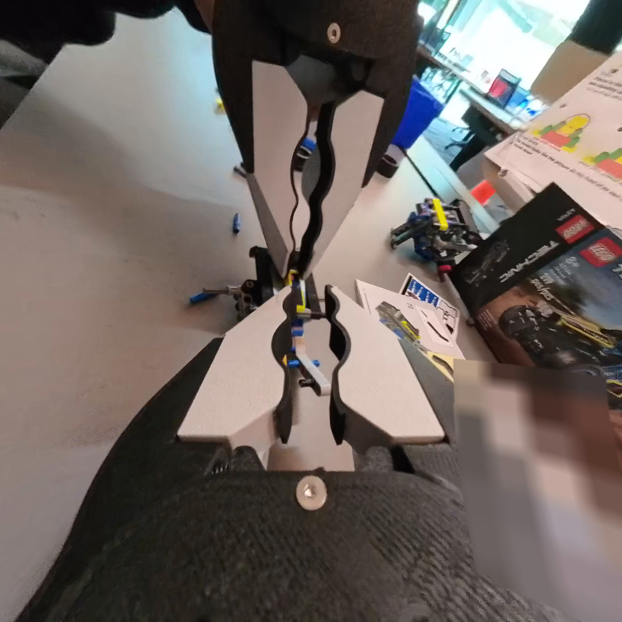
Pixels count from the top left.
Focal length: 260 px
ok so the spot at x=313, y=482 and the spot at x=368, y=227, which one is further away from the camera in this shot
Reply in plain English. The spot at x=368, y=227.
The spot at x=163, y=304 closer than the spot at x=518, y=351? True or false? True.
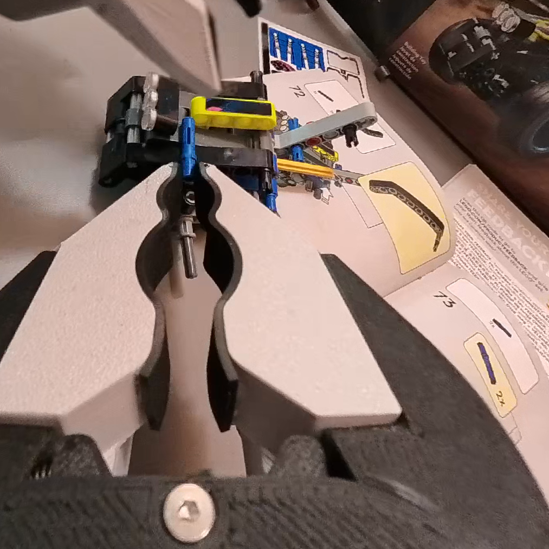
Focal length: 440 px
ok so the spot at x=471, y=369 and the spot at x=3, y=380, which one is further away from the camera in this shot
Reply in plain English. The spot at x=471, y=369.
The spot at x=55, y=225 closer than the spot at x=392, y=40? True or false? True.
